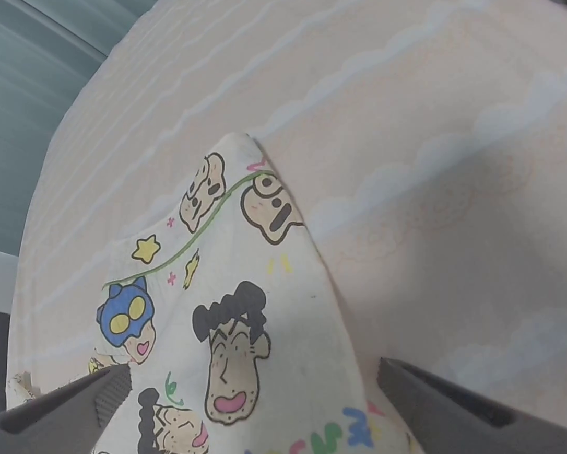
The spot at pixel (x=151, y=310) vs the spot at pixel (x=296, y=187): is the first one nearer the camera?
A) No
B) Yes
A) No
Estimate how far from the lens the spot at pixel (x=340, y=419) is.
A) 2 cm
B) 1 cm
C) 4 cm
D) 8 cm
D) 8 cm
How far does the spot at pixel (x=240, y=162) lie from the point of view of this shot?
A) 15 cm
B) 71 cm
C) 33 cm
D) 151 cm
A) 15 cm
